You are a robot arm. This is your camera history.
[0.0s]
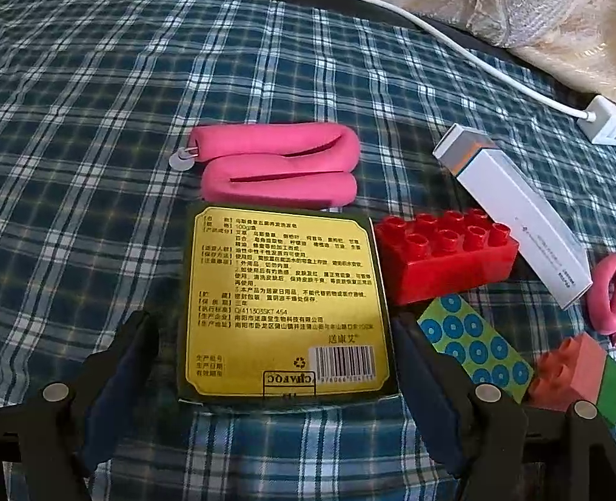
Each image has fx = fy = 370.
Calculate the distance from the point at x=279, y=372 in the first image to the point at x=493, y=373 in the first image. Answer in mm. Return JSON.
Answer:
{"answer_mm": 92}
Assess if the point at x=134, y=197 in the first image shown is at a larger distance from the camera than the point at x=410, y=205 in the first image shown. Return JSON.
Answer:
{"answer": false}
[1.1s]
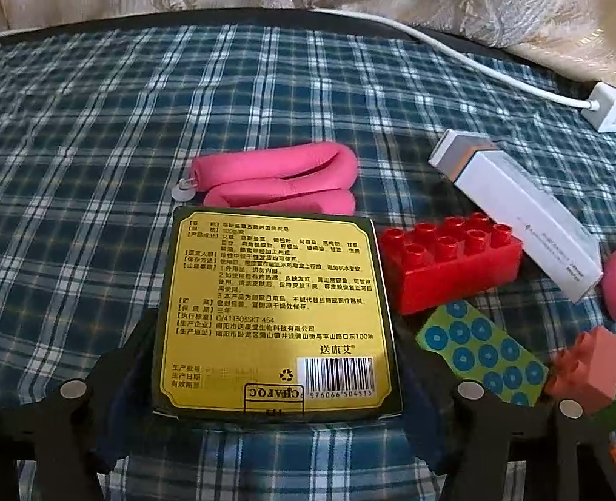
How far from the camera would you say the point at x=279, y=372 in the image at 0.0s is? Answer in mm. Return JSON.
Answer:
{"answer_mm": 93}
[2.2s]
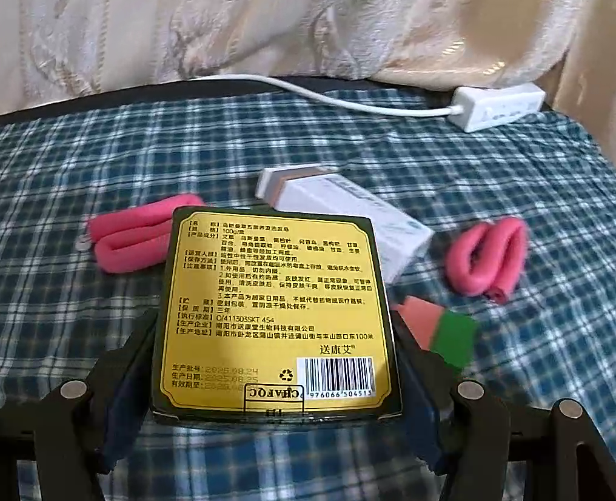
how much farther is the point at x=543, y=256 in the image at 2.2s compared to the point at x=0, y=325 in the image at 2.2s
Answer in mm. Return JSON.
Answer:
{"answer_mm": 88}
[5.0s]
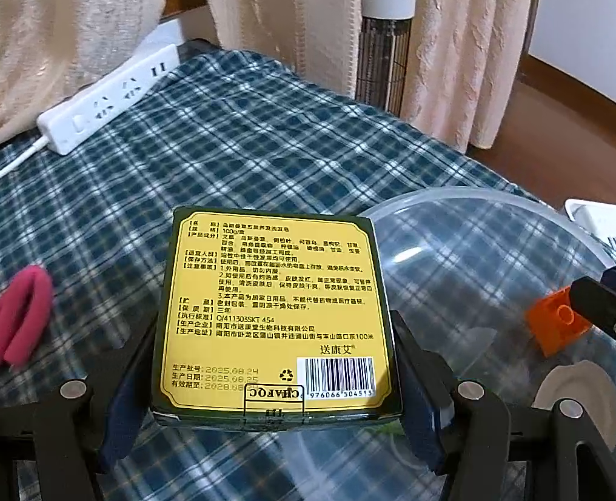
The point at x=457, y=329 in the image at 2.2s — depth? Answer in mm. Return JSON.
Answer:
{"answer_mm": 174}
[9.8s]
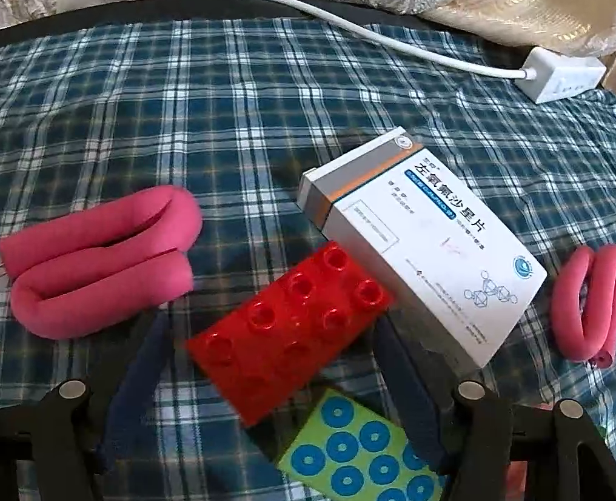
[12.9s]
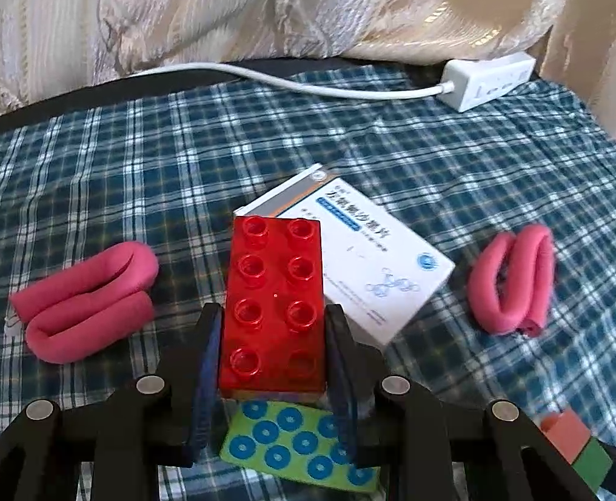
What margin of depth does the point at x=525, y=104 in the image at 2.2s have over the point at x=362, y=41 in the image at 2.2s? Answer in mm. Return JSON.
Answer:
{"answer_mm": 65}
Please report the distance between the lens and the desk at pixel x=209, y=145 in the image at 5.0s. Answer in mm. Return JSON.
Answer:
{"answer_mm": 309}
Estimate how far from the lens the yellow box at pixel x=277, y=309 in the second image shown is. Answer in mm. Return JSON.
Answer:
{"answer_mm": 99}
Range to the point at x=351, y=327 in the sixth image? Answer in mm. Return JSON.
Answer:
{"answer_mm": 162}
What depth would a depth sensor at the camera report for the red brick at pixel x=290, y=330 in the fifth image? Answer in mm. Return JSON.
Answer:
{"answer_mm": 110}
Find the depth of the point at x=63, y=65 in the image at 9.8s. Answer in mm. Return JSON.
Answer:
{"answer_mm": 183}
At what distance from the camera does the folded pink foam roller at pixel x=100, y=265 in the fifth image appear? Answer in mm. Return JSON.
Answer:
{"answer_mm": 111}
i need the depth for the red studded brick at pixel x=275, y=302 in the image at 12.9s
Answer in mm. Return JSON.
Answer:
{"answer_mm": 115}
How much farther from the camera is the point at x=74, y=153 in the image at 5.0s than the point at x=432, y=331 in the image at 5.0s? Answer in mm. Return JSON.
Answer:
{"answer_mm": 110}
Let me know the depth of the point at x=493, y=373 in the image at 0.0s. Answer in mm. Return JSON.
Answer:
{"answer_mm": 131}
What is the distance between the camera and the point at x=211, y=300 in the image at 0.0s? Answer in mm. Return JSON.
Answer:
{"answer_mm": 96}
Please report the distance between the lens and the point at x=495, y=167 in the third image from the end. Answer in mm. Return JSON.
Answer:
{"answer_mm": 1404}
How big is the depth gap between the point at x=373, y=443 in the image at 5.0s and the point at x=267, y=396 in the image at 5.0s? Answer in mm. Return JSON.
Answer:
{"answer_mm": 82}
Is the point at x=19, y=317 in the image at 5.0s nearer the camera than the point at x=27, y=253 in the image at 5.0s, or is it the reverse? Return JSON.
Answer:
{"answer": "point at x=19, y=317 in the image at 5.0s"}
